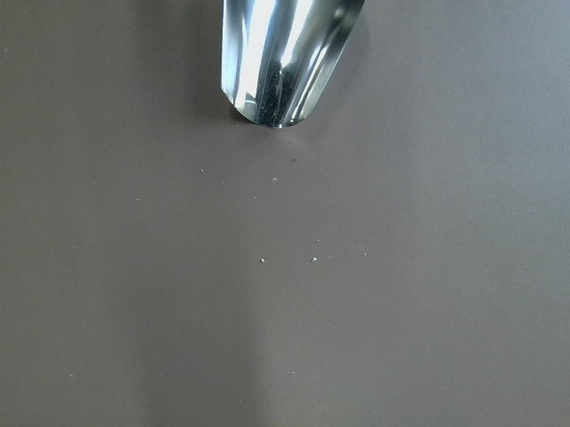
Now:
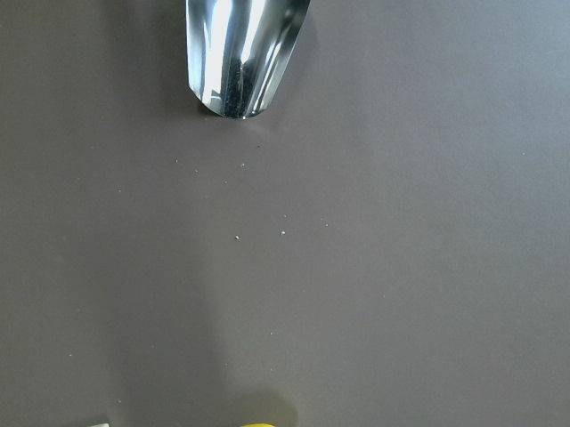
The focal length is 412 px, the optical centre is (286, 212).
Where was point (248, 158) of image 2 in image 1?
[281, 172]
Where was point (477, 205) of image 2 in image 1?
[544, 244]
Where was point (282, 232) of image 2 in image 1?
[314, 258]
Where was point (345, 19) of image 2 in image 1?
[402, 21]
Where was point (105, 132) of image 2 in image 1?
[127, 133]
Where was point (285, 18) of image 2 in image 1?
[334, 18]
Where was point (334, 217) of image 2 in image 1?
[374, 246]
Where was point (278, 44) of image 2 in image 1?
[324, 47]
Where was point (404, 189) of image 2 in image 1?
[458, 219]
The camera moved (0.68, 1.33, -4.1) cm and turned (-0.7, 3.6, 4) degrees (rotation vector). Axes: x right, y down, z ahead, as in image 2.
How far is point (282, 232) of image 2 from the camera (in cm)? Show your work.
In image 1: (314, 258)
Lens distortion: small
Without the rotation = (314, 258) rotated by (0.7, -3.6, -4) degrees = (291, 252)
Parallax in y = 252 - 232 = 20 px
Pixels from centre = 252 - 212 = 40 px
Depth = (focal length × move down - pixels from centre × move ahead) / parallax = (412 × 1.33 - 40 × (-4.1)) / 20 = (547.96 - (-164)) / 20 = 711.96 / 20 = 35.6 cm
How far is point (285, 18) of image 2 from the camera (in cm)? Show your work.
In image 1: (334, 18)
Lens distortion: small
Without the rotation = (334, 18) rotated by (0.7, -3.6, -4) degrees = (294, 11)
Parallax in x = 294 - 285 = 9 px, too small to triangulate
Estimated depth ≈ 33.2 cm
